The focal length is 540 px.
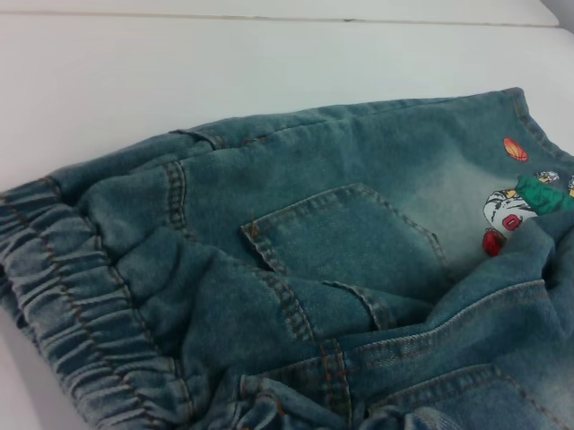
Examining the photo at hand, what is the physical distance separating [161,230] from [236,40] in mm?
222

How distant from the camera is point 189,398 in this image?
213 mm

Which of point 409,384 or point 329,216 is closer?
point 409,384

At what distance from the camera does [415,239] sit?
36.4cm

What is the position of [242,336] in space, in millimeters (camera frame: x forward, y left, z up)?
(227, 16, -49)

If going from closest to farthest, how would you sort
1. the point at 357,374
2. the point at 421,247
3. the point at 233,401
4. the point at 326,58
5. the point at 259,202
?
the point at 233,401, the point at 357,374, the point at 259,202, the point at 421,247, the point at 326,58

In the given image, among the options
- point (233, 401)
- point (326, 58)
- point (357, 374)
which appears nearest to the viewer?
point (233, 401)

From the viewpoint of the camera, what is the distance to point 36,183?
9.34 inches

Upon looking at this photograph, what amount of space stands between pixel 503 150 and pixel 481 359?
0.244 m

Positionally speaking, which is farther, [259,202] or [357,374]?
[259,202]

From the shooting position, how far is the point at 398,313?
27.8cm

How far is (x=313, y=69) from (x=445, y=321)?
24.5cm

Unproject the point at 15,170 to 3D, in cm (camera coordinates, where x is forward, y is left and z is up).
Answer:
(26.6, 12.8, 2.3)

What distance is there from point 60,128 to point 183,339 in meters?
0.144

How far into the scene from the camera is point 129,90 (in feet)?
1.098

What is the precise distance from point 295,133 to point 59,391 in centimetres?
19.8

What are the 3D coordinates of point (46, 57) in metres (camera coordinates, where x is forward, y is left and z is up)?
(0.322, 0.137, 0.094)

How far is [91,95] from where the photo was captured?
1.046 feet

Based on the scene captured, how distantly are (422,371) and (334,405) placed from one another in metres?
0.065

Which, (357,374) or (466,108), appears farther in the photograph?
(466,108)

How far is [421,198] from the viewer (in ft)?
1.297

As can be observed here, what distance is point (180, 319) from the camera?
225 millimetres

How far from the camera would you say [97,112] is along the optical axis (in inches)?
12.30
